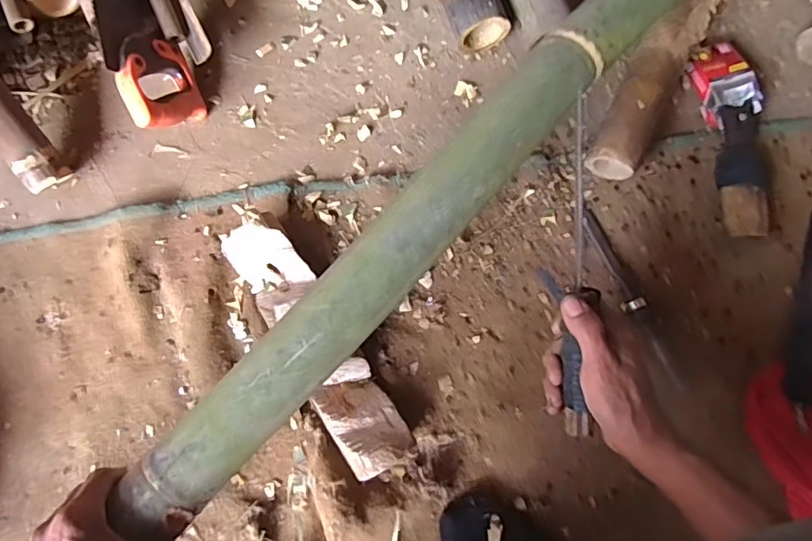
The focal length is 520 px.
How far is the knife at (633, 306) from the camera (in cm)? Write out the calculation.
Opposite edges: (585, 202), (677, 388)
Physical size across the view ≈ 24.7 cm
Size in the image = √((677 − 585)² + (388 − 202)²) = 208 px
Distance from the camera = focal length × physical size ÷ size in the image = 520 × 24.7 ÷ 208 = 61.8 cm
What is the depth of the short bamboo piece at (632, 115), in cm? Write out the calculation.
Opposite edges: (664, 50), (605, 180)
Physical size across the view ≈ 17.9 cm
Size in the image = √((664 − 605)² + (180 − 50)²) = 143 px
Distance from the camera = focal length × physical size ÷ size in the image = 520 × 17.9 ÷ 143 = 65.1 cm
